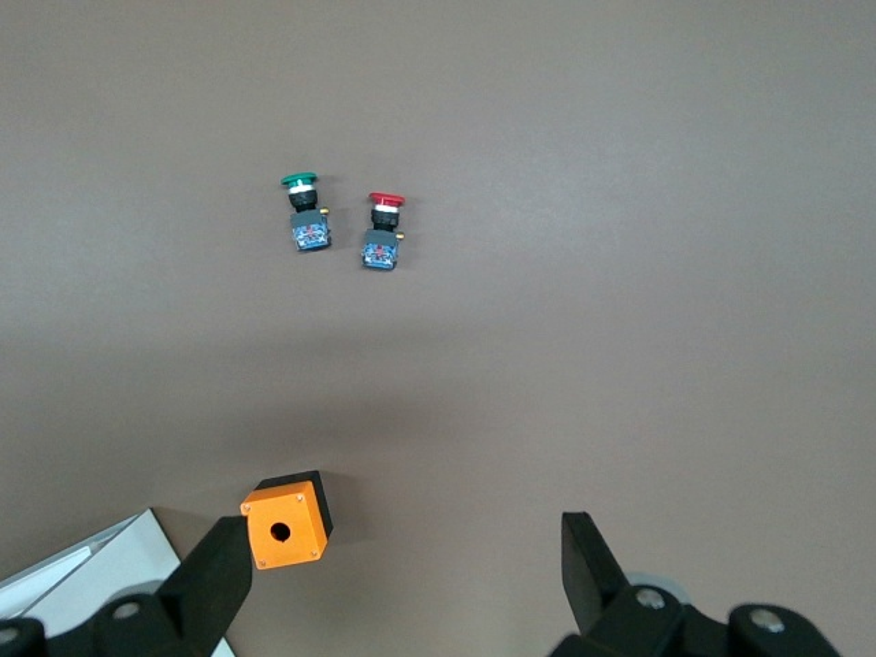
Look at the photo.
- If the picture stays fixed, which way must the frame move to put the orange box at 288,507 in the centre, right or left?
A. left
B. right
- A.
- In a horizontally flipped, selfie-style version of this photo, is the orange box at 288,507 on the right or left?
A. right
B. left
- A.
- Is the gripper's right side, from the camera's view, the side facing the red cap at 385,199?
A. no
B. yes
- A.
